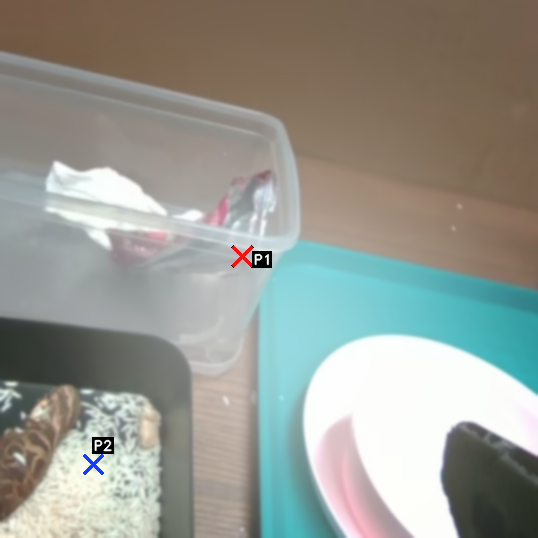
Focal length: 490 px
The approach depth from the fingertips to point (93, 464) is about 10.2 cm.
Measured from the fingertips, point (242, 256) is 15.8 cm away.
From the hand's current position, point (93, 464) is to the left.
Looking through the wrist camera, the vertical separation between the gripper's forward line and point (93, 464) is 11.9 cm down.
